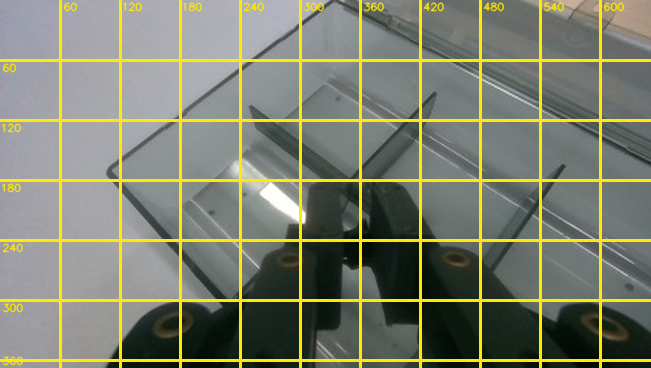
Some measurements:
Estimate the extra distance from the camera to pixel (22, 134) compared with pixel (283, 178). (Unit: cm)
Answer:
2.6 cm
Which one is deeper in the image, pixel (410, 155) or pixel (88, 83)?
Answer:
pixel (88, 83)
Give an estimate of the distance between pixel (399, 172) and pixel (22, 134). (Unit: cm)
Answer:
20.9 cm
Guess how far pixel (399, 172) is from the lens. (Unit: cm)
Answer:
15.7 cm
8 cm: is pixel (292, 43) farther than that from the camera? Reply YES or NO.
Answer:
YES
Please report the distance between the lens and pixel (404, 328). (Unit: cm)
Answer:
12.9 cm
